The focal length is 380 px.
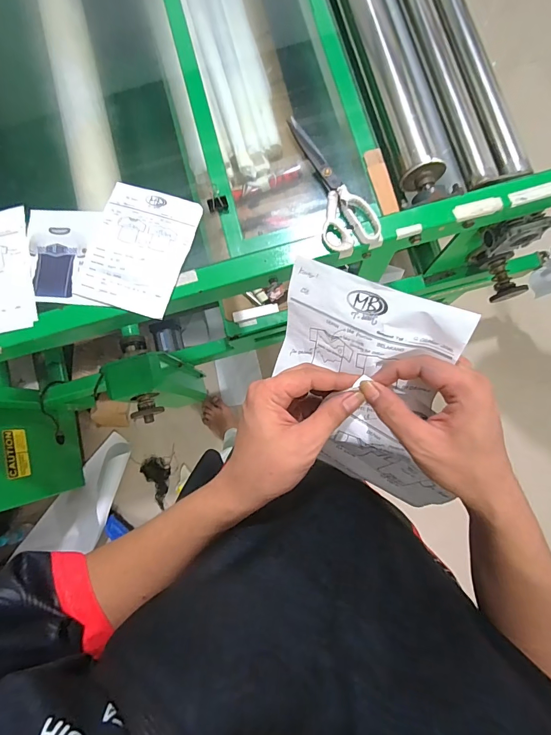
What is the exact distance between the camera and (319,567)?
278mm

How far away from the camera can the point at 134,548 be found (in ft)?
1.038

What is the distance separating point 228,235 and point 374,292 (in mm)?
401

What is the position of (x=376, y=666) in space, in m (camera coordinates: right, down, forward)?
(0.055, 0.162, 0.207)

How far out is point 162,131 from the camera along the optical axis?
137.8cm

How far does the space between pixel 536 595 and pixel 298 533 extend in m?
0.186

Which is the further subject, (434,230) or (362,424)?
(434,230)

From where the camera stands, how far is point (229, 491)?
29.7 cm

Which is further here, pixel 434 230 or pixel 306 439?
pixel 434 230

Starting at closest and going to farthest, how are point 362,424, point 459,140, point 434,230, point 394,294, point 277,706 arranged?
point 277,706 → point 394,294 → point 362,424 → point 434,230 → point 459,140

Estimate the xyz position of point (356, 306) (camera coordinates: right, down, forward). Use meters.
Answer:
(0.066, -0.050, 0.310)

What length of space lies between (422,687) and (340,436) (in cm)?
17.7

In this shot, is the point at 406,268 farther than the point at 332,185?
Yes

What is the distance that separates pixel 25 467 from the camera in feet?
3.462

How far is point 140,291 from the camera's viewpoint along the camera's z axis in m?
0.616

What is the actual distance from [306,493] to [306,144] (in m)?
0.522

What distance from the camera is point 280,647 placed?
0.697 ft

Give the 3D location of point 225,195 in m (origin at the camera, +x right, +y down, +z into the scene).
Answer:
(-0.081, -0.279, 0.618)

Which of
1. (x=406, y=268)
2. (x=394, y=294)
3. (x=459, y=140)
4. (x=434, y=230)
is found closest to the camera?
(x=394, y=294)

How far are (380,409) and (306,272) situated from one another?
0.135 metres

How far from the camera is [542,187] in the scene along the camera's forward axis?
581mm

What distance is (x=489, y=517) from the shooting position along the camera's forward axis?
11.32 inches

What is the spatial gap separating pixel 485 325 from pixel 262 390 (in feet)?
4.298
